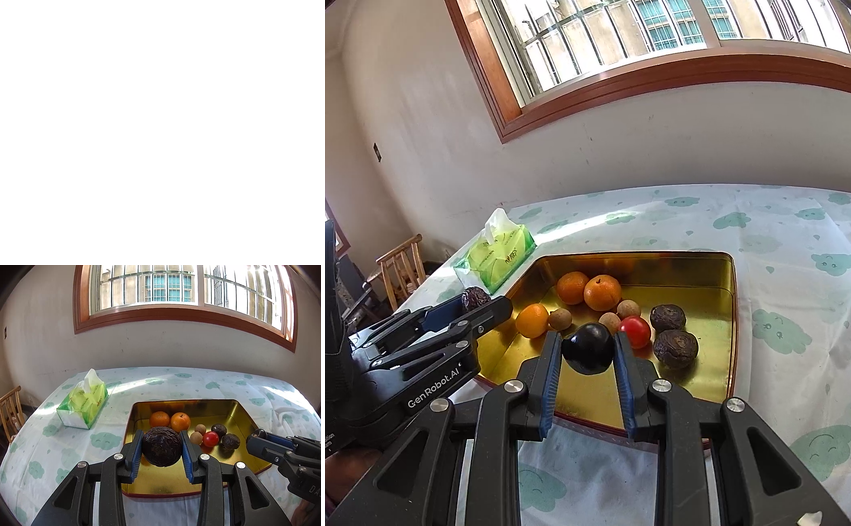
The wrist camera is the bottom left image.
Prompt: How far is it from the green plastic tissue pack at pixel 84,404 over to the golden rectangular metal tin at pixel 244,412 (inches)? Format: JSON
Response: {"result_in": 14}

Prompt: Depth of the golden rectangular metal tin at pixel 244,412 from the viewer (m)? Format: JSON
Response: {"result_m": 0.22}

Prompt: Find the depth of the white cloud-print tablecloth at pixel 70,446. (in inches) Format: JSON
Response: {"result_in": 8}

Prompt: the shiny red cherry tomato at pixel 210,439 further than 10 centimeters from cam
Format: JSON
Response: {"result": true}

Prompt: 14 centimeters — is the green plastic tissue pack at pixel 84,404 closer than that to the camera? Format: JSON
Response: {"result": false}

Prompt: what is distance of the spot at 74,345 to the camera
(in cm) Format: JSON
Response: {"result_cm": 60}

